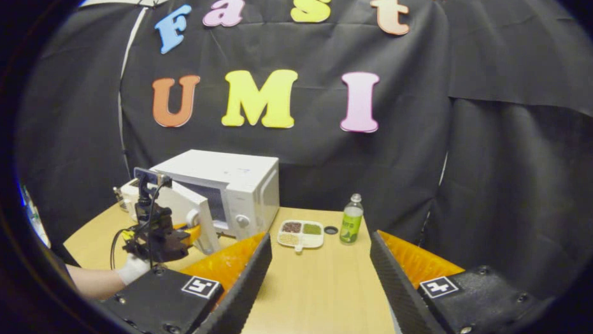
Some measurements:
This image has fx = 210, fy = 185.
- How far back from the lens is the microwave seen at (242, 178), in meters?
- approx. 0.61 m
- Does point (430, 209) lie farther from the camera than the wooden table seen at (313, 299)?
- yes
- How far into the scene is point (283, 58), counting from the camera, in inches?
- approx. 32 in
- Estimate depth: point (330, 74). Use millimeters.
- approx. 806 mm
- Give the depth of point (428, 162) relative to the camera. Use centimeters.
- approx. 79 cm
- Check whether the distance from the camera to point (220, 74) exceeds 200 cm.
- no
